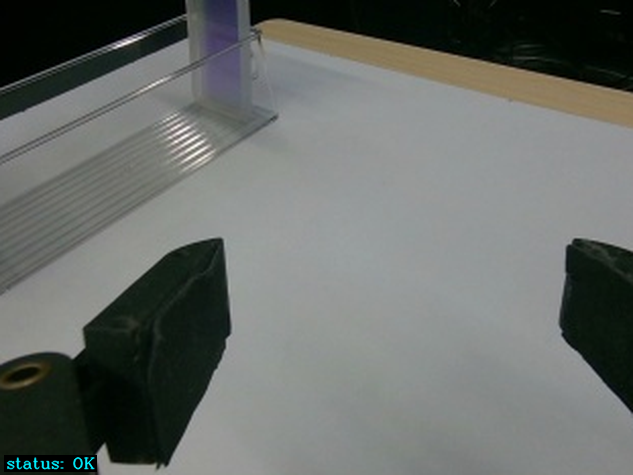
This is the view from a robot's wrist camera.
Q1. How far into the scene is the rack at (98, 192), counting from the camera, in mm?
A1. About 344 millimeters

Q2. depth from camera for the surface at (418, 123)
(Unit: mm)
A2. About 348 millimeters

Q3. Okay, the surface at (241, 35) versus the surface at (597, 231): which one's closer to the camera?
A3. The surface at (597, 231)

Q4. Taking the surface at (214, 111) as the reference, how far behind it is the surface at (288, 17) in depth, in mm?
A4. About 1027 millimeters

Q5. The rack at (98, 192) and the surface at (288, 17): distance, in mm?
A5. About 1283 millimeters

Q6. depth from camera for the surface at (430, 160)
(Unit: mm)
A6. About 312 millimeters

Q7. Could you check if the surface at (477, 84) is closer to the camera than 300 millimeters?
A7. Nope

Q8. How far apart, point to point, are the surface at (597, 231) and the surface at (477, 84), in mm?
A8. About 219 millimeters

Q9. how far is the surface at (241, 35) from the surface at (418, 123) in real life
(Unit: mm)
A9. About 152 millimeters

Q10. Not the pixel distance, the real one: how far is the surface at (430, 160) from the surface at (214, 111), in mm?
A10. About 204 millimeters

